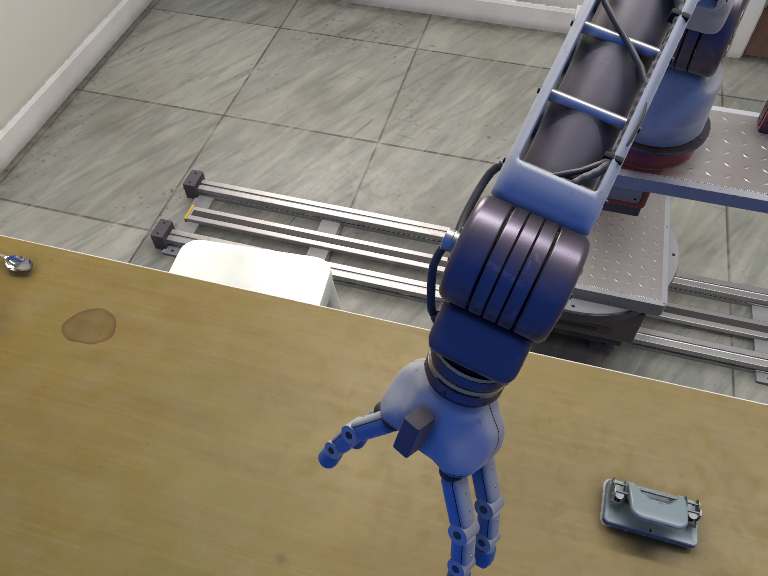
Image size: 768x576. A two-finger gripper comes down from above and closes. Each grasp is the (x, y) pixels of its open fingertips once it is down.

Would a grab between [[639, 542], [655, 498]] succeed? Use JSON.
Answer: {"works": true}

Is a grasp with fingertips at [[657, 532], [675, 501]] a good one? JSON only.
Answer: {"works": false, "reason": "too_narrow"}

